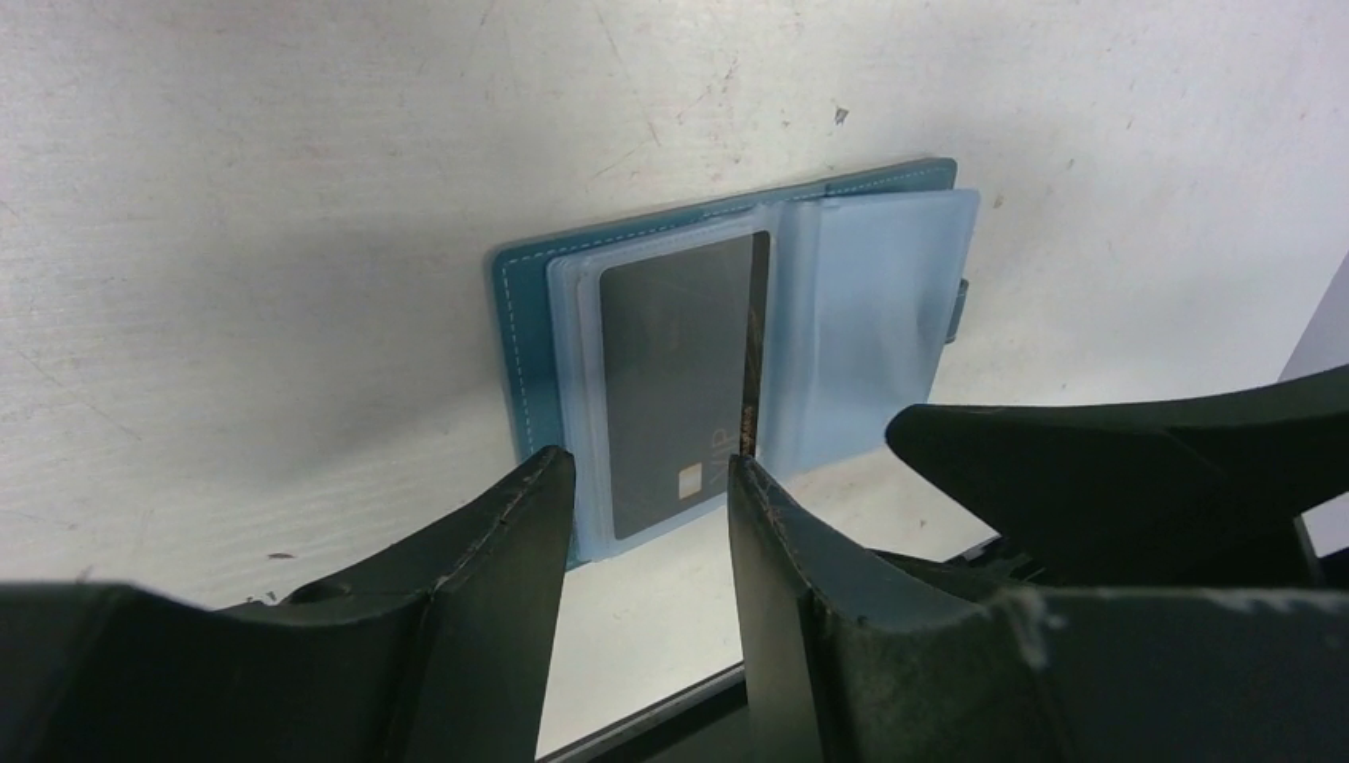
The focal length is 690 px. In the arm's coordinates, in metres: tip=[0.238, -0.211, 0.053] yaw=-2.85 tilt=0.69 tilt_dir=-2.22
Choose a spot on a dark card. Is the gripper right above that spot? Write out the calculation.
Dark card: at (686, 298)
Where the gripper would land: (567, 394)
Gap right in the image ≈ 0.034 m
Gap up in the image ≈ 0.021 m
Image right, in the arm's axes = (cos(yaw), sin(yaw)) = (cos(-2.85), sin(-2.85)) = (-0.958, -0.287)
Image up, in the arm's axes = (-sin(yaw), cos(yaw)) = (0.287, -0.958)
Move = gap right × image right + gap up × image up = 0.034 × (-0.958, -0.287) + 0.021 × (0.287, -0.958) = (-0.027, -0.030) m
New position = tip + move = (0.238, -0.211) + (-0.027, -0.030) = (0.211, -0.241) m
Length of the move = √((-0.027)² + (-0.030)²) = 0.040 m
Lined up (within 0.02 m)? 0.040 ≥ 0.02, so no
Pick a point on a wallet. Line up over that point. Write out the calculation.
Wallet: at (727, 326)
Where the gripper would land: (567, 394)
Gap right in the image ≈ 0.050 m
Gap up in the image ≈ 0.009 m
Image right, in the arm's axes = (cos(yaw), sin(yaw)) = (cos(-2.85), sin(-2.85)) = (-0.958, -0.287)
Image up, in the arm's axes = (-sin(yaw), cos(yaw)) = (0.287, -0.958)
Move = gap right × image right + gap up × image up = 0.050 × (-0.958, -0.287) + 0.009 × (0.287, -0.958) = (-0.045, -0.023) m
New position = tip + move = (0.238, -0.211) + (-0.045, -0.023) = (0.193, -0.234) m
Length of the move = √((-0.045)² + (-0.023)²) = 0.051 m
Already lined up (within 0.02 m)? 0.051 ≥ 0.02, so no
